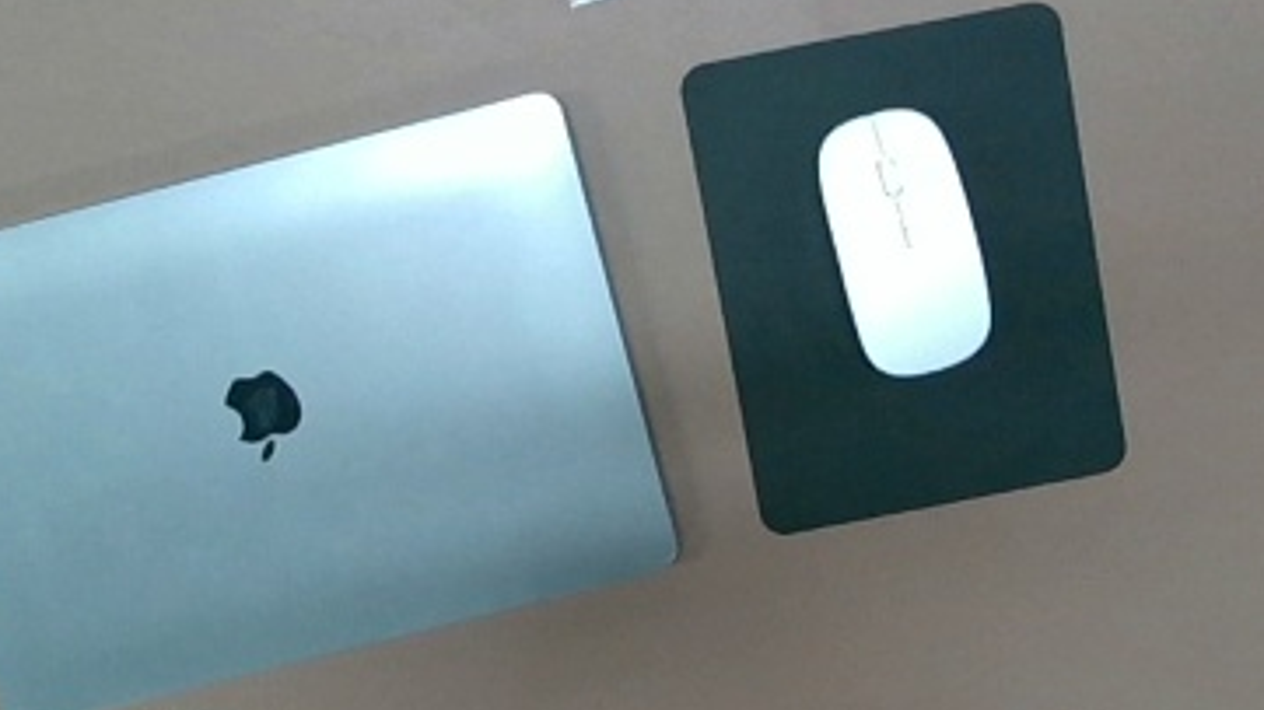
**Camera-to-laptop at <267, 407> range?**
Roughly 56.9 cm from the viewpoint.

**Estimate how far from the lens the mouse at <912, 246> is.**
Estimated at 57.8 cm.

**is the mouse at <912, 246> over 4 cm wide**
yes

**Looking at this picture, how long is the mouse at <912, 246>?**
Probably 11.5 cm.

